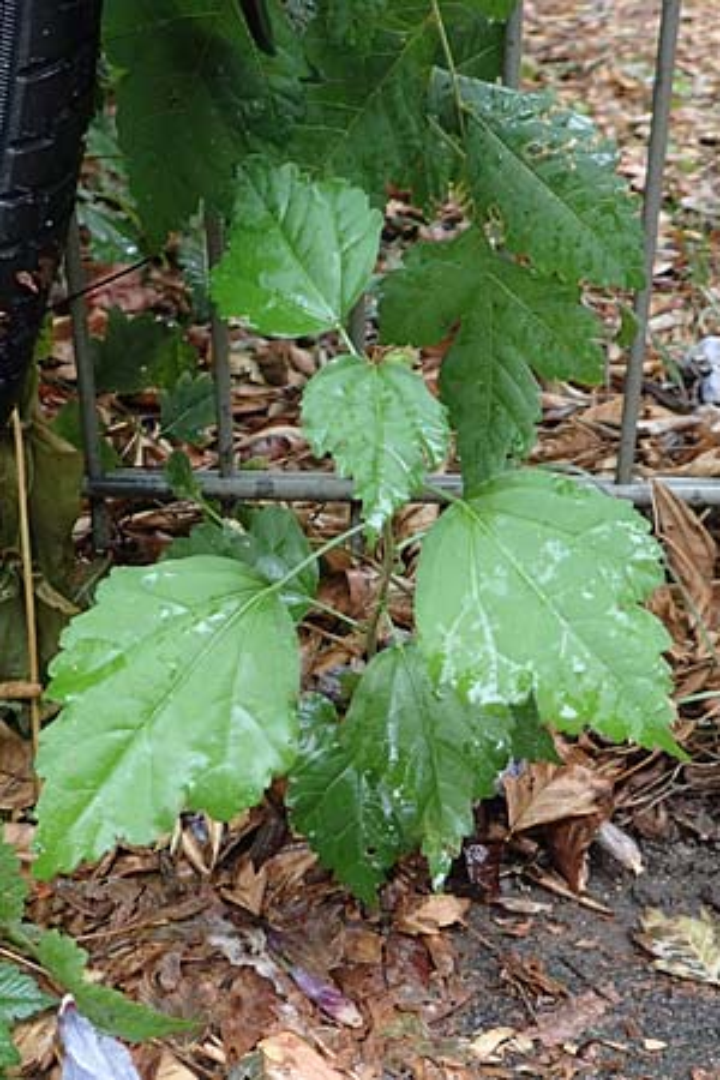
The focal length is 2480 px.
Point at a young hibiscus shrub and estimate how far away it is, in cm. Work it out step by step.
Position in the image: (476, 596)
Opposite edges: (66, 870), (534, 114)
Apparent span = √((534 − 66)² + (870 − 114)²) = 889 px
Real span ≈ 34.8 cm
Depth = focal length × real span ÷ apparent span = 2480 × 34.8 ÷ 889 = 97.1 cm
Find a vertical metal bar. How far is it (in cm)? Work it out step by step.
Position in the image: (85, 382)
Opposite edges: (73, 214), (102, 550)
Apparent span = √((102 − 73)² + (550 − 214)²) = 337 px
Real span ≈ 17.6 cm
Depth = focal length × real span ÷ apparent span = 2480 × 17.6 ÷ 337 = 129.5 cm
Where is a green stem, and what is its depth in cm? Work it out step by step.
Position in the image: (382, 586)
Opposite edges: (370, 656), (390, 522)
Apparent span = √((390 − 370)² + (656 − 522)²) = 135 px
Real span ≈ 5.8 cm
Depth = focal length × real span ÷ apparent span = 2480 × 5.8 ÷ 135 = 106.5 cm
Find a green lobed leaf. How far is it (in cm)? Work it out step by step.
Position in the image: (164, 706)
Opposite edges: (44, 877), (255, 574)
Apparent span = √((255 − 44)² + (877 − 574)²) = 369 px
Real span ≈ 14.2 cm
Depth = focal length × real span ÷ apparent span = 2480 × 14.2 ÷ 369 = 95.4 cm
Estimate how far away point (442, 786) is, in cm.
104.4
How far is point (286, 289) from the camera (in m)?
1.000
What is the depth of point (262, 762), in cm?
95.5
